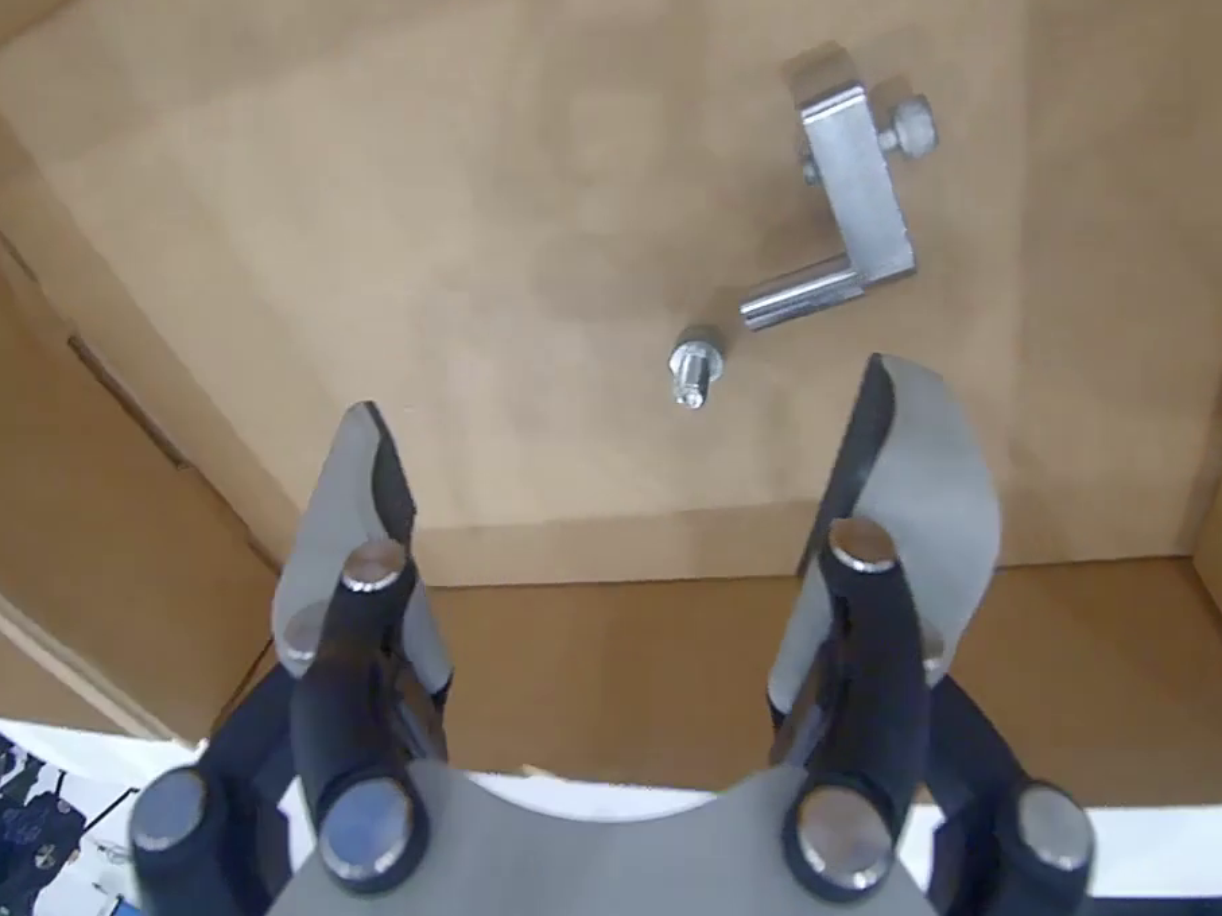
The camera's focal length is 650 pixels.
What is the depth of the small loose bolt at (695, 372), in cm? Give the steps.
Physical span ~ 1.9 cm
Endpoints: (695, 326), (695, 408)
Apparent span = 408 - 326 = 82 px
Distance = focal length * physical span / apparent span = 650 * 1.9 / 82 = 15.1 cm
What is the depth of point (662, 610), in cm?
20.2
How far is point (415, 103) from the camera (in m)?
0.133
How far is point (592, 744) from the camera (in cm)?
17.6
